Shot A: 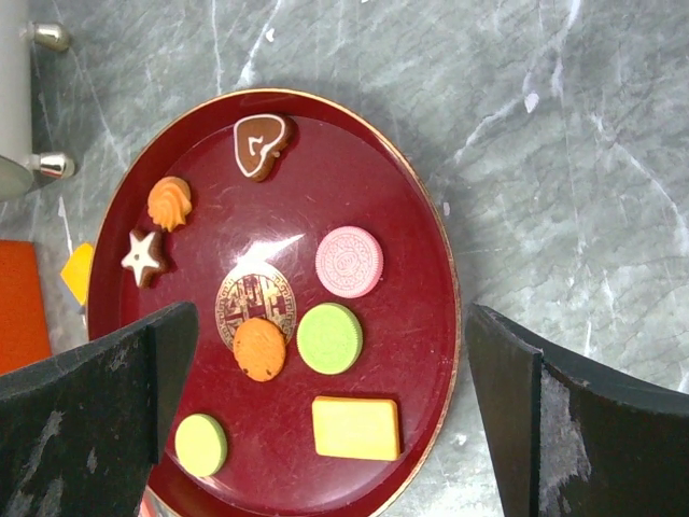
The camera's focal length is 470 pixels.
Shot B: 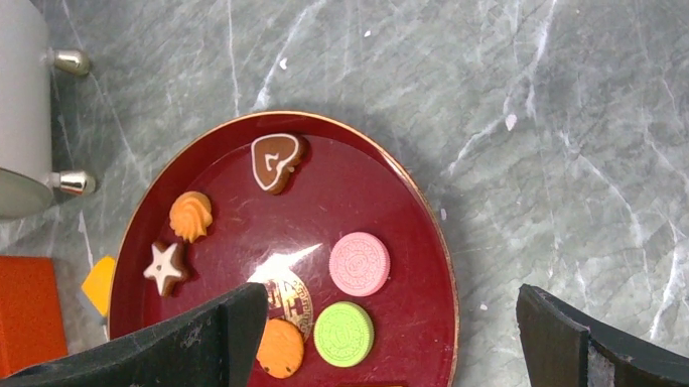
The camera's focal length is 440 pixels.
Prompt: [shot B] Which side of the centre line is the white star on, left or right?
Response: Left.

